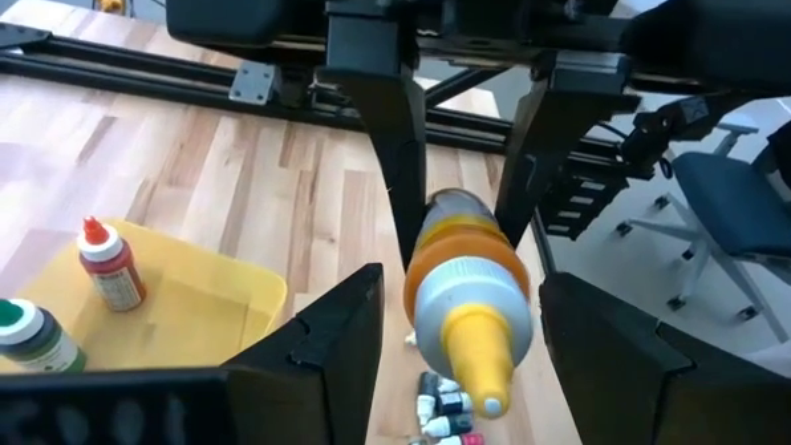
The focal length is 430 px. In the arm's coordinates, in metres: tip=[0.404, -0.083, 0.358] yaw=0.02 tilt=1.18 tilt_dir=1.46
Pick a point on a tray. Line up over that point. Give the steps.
Tray: at (199, 298)
Spot straight below the gripper: (468, 285)
Offset right in the picture ~ -0.154 m
Offset up in the picture ~ 0.185 m (measured in the arm's xy plane; from this camera angle, the point appears below the landing spot)
Picture right, in the arm's axes = (cos(yaw), sin(yaw)) = (cos(0.02), sin(0.02)) = (1.000, 0.020)
Picture up, in the arm's axes = (-sin(yaw), cos(yaw)) = (-0.020, 1.000)
Move = offset right * picture right + offset up * picture up = -0.154 * (1.000, 0.020) + 0.185 * (-0.020, 1.000) = (-0.158, 0.182) m
Goal = tip + move = (0.404, -0.083) + (-0.158, 0.182) = (0.246, 0.099) m
Length of the move = sqrt((-0.158)**2 + 0.182**2) = 0.241 m
Lined up to begin with (within 0.02 m)? 0.241 >= 0.02, so no
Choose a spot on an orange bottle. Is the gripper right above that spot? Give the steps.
Orange bottle: at (463, 292)
Spot straight below the gripper: (468, 285)
Offset right in the picture ~ -0.005 m
Offset up in the picture ~ -0.011 m
Picture right, in the arm's axes = (cos(yaw), sin(yaw)) = (cos(0.02), sin(0.02)) = (1.000, 0.020)
Picture up, in the arm's axes = (-sin(yaw), cos(yaw)) = (-0.020, 1.000)
Move = offset right * picture right + offset up * picture up = -0.005 * (1.000, 0.020) + (-0.011) * (-0.020, 1.000) = (-0.005, -0.011) m
Goal = tip + move = (0.404, -0.083) + (-0.005, -0.011) = (0.399, -0.094) m
Length of the move = sqrt((-0.005)**2 + (-0.011)**2) = 0.012 m
Lined up (within 0.02 m)? 0.012 < 0.02, so yes
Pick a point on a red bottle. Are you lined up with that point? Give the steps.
Red bottle: at (109, 265)
Spot straight below the gripper: (468, 285)
Offset right in the picture ~ -0.209 m
Offset up in the picture ~ 0.156 m
Picture right, in the arm's axes = (cos(yaw), sin(yaw)) = (cos(0.02), sin(0.02)) = (1.000, 0.020)
Picture up, in the arm's axes = (-sin(yaw), cos(yaw)) = (-0.020, 1.000)
Move = offset right * picture right + offset up * picture up = -0.209 * (1.000, 0.020) + 0.156 * (-0.020, 1.000) = (-0.212, 0.152) m
Goal = tip + move = (0.404, -0.083) + (-0.212, 0.152) = (0.192, 0.069) m
Length of the move = sqrt((-0.212)**2 + 0.152**2) = 0.261 m
Lined up (within 0.02 m)? 0.261 >= 0.02, so no
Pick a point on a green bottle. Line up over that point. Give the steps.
Green bottle: at (35, 339)
Spot straight below the gripper: (468, 285)
Offset right in the picture ~ -0.225 m
Offset up in the picture ~ 0.090 m (measured in the arm's xy plane; from this camera angle, the point appears below the landing spot)
Picture right, in the arm's axes = (cos(yaw), sin(yaw)) = (cos(0.02), sin(0.02)) = (1.000, 0.020)
Picture up, in the arm's axes = (-sin(yaw), cos(yaw)) = (-0.020, 1.000)
Move = offset right * picture right + offset up * picture up = -0.225 * (1.000, 0.020) + 0.090 * (-0.020, 1.000) = (-0.227, 0.085) m
Goal = tip + move = (0.404, -0.083) + (-0.227, 0.085) = (0.177, 0.002) m
Length of the move = sqrt((-0.227)**2 + 0.085**2) = 0.242 m
Lined up to begin with (within 0.02 m)? 0.242 >= 0.02, so no
